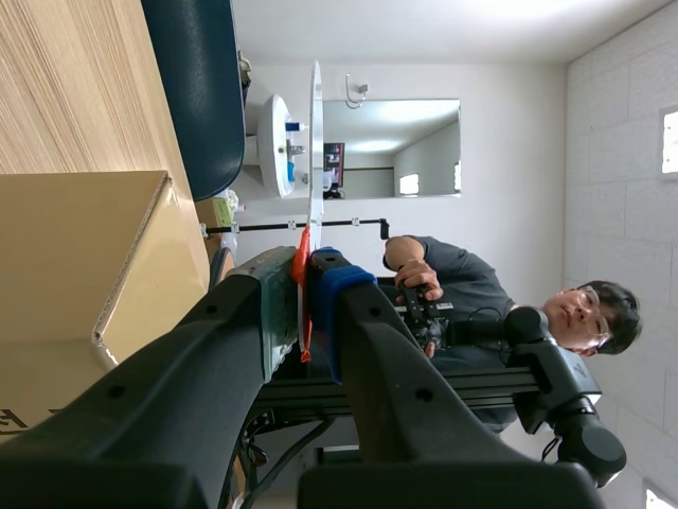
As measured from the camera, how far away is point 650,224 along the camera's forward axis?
1951 millimetres

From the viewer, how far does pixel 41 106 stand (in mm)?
257

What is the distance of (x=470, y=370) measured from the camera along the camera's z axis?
0.892 meters

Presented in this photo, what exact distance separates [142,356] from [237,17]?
220.1 cm

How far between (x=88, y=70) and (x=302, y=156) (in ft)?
7.179

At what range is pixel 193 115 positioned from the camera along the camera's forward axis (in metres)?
0.525

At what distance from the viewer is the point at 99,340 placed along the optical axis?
0.129 metres

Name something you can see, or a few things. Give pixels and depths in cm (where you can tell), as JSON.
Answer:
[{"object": "disc", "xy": [315, 139]}, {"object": "person", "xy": [466, 292], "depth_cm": 109.1}]

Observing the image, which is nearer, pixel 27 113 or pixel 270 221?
pixel 27 113

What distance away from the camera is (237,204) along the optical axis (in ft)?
7.510

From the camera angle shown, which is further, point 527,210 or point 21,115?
point 527,210

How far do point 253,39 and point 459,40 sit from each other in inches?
42.34

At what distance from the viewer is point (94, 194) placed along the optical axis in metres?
0.180

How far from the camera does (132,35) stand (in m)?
0.393

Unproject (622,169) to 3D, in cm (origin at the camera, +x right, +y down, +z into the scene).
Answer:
(142.0, -42.5, 210.0)

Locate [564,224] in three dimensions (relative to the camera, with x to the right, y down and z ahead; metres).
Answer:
(1.351, -0.171, 2.544)

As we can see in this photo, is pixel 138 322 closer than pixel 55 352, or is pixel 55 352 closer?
pixel 55 352

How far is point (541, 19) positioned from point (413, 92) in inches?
29.44
